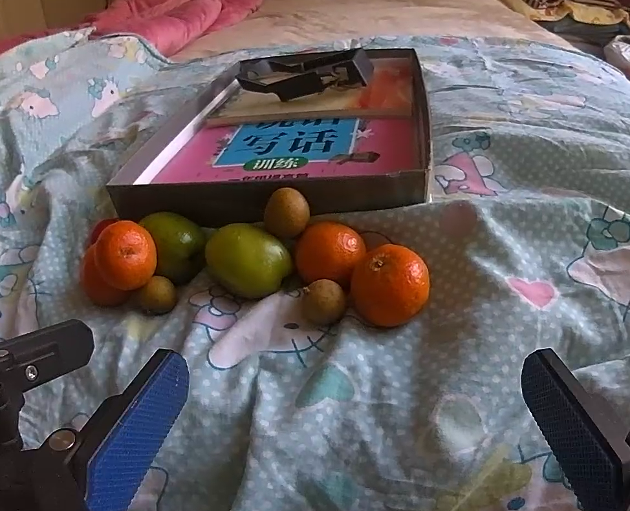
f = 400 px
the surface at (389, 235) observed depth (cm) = 22
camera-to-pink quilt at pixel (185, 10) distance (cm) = 86
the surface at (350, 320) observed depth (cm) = 20
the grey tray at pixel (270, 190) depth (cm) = 23
